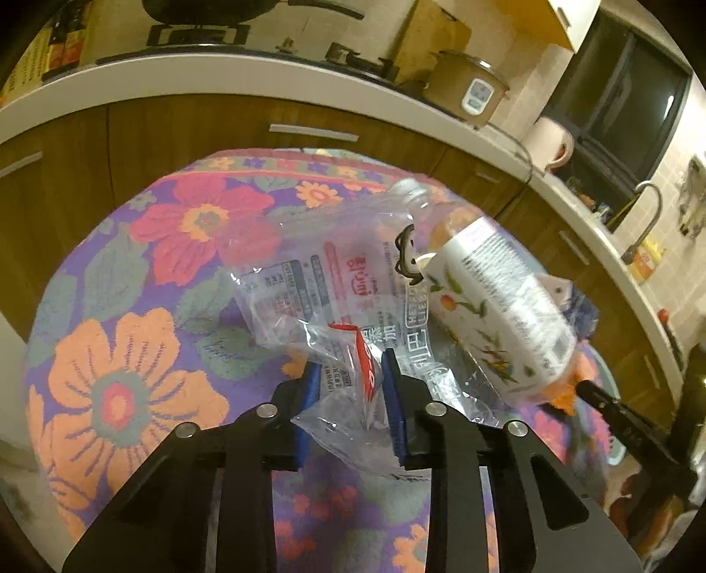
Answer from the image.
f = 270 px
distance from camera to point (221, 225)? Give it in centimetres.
Approx. 19.0 centimetres
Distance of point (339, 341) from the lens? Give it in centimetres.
Approx. 12.5 centimetres
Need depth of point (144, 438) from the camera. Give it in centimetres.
Approx. 8.6 centimetres
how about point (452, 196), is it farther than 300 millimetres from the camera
Yes
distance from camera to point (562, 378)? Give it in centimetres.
Approx. 12.9 centimetres
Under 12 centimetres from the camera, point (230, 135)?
No
